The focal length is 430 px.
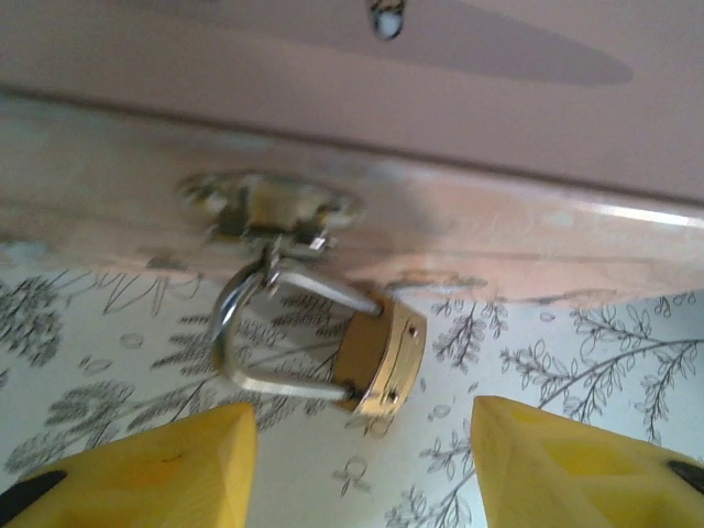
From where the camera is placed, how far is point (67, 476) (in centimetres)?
6.4

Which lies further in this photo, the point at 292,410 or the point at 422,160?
the point at 292,410

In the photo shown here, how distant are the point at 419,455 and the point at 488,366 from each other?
0.117ft

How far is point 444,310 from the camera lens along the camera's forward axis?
13.9 cm

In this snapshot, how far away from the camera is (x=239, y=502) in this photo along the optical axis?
0.083m

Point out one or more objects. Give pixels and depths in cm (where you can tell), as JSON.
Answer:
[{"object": "floral tablecloth", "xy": [572, 352], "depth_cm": 14.6}, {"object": "tiny brass-gold padlock", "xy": [384, 354], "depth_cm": 10.5}, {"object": "metal hasp", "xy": [270, 210]}]

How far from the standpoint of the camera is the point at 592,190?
0.056 meters

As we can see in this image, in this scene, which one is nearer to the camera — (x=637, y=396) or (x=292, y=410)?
(x=292, y=410)

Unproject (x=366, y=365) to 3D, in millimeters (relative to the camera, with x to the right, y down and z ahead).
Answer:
(3, 26, 108)

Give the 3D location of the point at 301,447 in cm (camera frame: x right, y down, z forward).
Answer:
(-1.5, 5.1, 11.9)

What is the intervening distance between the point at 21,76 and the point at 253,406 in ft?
0.315

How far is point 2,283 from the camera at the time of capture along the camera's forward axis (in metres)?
0.112

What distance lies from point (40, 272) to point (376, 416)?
10.2 cm

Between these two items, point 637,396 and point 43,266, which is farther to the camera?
point 637,396

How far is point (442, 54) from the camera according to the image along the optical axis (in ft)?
0.176

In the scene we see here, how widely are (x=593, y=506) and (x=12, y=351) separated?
13.1 cm

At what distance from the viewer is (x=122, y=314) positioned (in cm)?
11.7

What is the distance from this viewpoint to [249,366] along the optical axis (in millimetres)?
121
